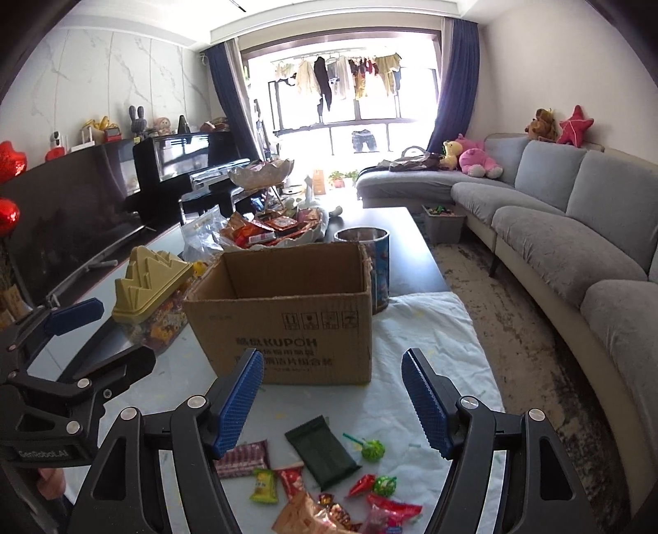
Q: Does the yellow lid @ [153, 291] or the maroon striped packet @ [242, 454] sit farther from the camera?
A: The yellow lid is farther.
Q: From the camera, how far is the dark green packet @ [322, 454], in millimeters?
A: The dark green packet @ [322, 454] sits about 234 millimeters away.
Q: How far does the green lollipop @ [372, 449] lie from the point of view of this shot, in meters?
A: About 0.223 meters from the camera.
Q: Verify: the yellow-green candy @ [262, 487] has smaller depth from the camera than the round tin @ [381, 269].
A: Yes.
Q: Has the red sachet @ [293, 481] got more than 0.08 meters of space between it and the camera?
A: Yes.
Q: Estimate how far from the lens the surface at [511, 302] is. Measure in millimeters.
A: Estimated at 1001 millimeters.
